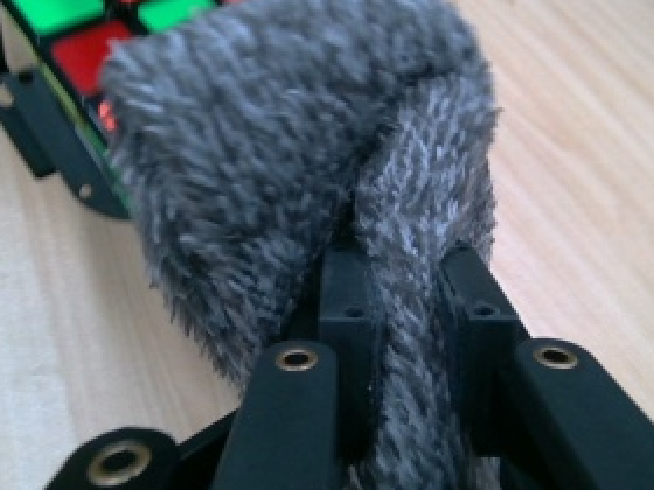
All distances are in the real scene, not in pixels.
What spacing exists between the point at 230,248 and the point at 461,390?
0.144ft

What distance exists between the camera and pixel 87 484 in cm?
5.4

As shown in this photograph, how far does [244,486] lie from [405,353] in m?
0.04

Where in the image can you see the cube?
(96, 17)

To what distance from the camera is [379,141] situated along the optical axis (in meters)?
0.09

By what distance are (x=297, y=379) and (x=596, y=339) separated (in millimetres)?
199

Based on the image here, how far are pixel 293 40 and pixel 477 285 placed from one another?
5.1cm

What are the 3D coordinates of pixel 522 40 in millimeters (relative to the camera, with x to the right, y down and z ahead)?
(133, -140, 338)

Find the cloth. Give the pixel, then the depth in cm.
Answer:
(314, 157), 8.6 cm

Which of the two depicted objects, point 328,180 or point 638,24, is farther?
point 638,24

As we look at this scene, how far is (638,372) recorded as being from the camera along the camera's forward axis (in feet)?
0.70

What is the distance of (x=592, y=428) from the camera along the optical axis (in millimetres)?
55

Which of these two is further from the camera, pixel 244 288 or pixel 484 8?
pixel 484 8

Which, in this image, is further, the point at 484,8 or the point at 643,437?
the point at 484,8

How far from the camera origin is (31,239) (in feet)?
0.67

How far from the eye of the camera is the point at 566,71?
32.7 centimetres

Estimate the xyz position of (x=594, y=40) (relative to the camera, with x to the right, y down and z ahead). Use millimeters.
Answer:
(193, -147, 353)

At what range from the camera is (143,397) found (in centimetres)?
17.9

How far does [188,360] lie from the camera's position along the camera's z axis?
0.19m
